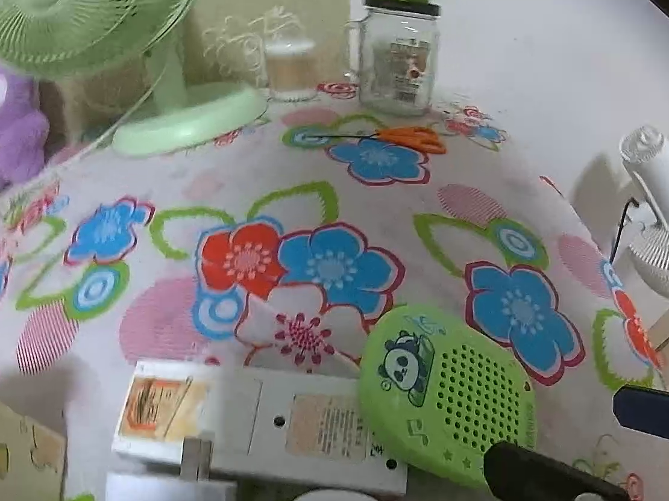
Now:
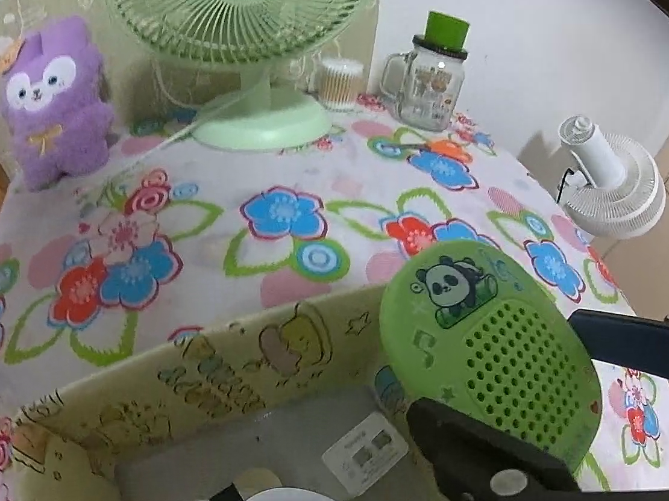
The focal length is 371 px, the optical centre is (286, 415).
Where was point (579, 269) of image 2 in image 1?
[582, 323]
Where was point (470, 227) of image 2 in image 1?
[361, 235]
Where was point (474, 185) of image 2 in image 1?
[419, 179]
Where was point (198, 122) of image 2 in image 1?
[115, 127]
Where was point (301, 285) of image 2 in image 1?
[58, 323]
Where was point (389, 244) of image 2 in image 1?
[190, 265]
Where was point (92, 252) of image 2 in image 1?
out of view
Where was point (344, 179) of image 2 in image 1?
[208, 180]
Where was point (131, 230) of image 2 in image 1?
out of view
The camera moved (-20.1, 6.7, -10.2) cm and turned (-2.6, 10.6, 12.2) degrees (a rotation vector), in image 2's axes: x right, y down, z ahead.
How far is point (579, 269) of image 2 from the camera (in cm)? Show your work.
Match in image 1: (582, 323)
Lens distortion: too large to triangulate
Depth by eye ≈ 30.0 cm
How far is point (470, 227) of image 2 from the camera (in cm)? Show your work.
Match in image 1: (361, 235)
Lens distortion: too large to triangulate
Depth by eye ≈ 30.4 cm
